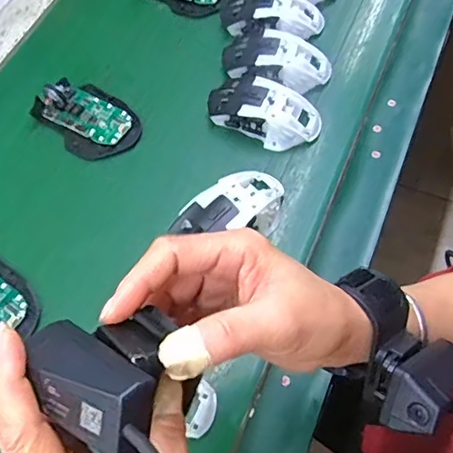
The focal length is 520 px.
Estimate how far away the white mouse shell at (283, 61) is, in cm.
55.9
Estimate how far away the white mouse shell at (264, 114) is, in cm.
53.1
